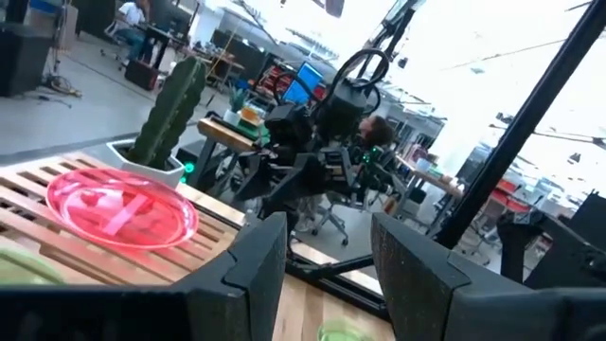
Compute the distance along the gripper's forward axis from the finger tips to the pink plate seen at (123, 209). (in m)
0.225 m.
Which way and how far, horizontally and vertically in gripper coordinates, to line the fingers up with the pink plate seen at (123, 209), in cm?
Left 22.5 cm and down 10.8 cm.
